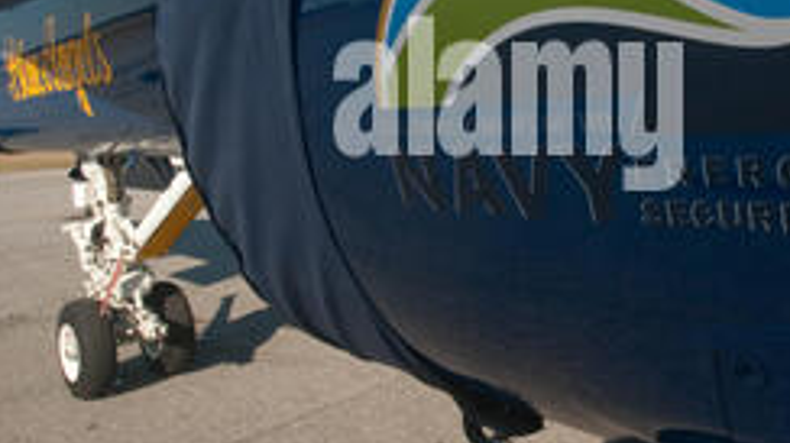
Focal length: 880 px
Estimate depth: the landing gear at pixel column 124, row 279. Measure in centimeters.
492 centimeters.
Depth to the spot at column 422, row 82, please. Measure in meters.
1.74 meters.
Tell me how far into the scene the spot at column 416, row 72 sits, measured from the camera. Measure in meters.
1.74 meters.
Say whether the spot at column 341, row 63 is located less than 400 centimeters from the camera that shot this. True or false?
True.
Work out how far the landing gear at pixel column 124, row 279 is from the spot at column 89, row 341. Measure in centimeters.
48 centimeters.
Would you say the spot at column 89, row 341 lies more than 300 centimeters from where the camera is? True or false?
True.
